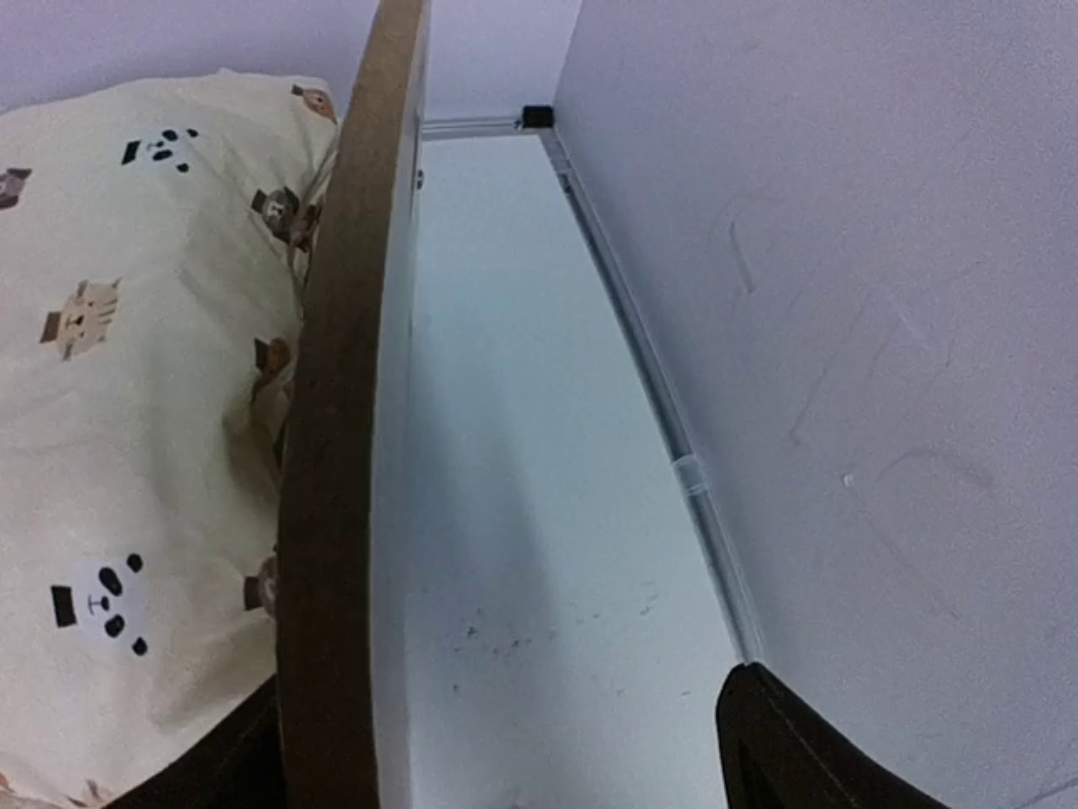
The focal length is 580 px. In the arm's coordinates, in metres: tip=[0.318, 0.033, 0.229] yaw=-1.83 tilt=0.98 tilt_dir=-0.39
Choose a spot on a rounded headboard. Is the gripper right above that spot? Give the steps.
Rounded headboard: pixel (352, 422)
Going straight down, the gripper lands at: (444, 698)
Error right in the picture: about -0.029 m
Error up in the picture: about 0.030 m
Picture right, in the arm's axes = (cos(yaw), sin(yaw)) = (cos(-1.83), sin(-1.83)) = (-0.256, -0.967)
Picture up, in the arm's axes = (-sin(yaw), cos(yaw)) = (0.967, -0.256)
Move = error right * picture right + error up * picture up = -0.029 * (-0.256, -0.967) + 0.030 * (0.967, -0.256) = (0.036, 0.020) m
New position = tip + move = (0.318, 0.033) + (0.036, 0.020) = (0.354, 0.053) m
Distance to move = sqrt(0.036^2 + 0.020^2) = 0.041 m
Lined up (within 0.02 m)? 0.041 >= 0.02, so no
